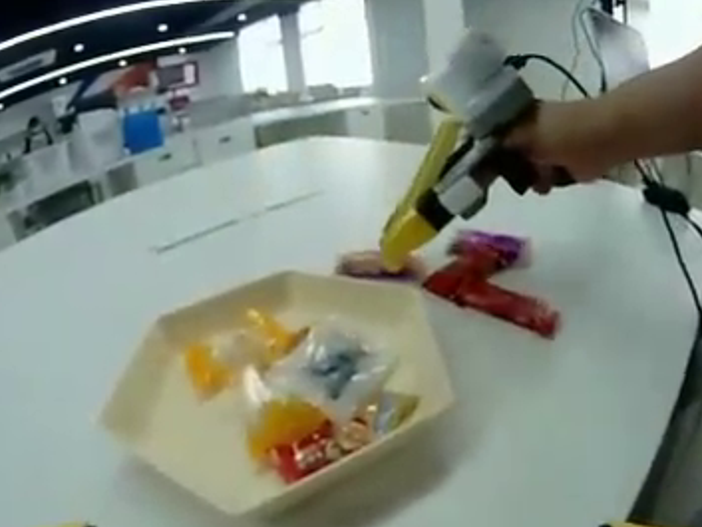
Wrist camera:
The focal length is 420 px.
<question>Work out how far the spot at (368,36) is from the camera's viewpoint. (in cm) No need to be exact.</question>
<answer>~451 cm</answer>
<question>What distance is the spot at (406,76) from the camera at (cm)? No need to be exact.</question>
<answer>~421 cm</answer>
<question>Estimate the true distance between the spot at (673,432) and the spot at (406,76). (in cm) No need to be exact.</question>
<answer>~457 cm</answer>
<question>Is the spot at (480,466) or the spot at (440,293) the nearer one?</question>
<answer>the spot at (480,466)</answer>
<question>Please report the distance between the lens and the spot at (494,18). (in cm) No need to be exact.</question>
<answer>~412 cm</answer>
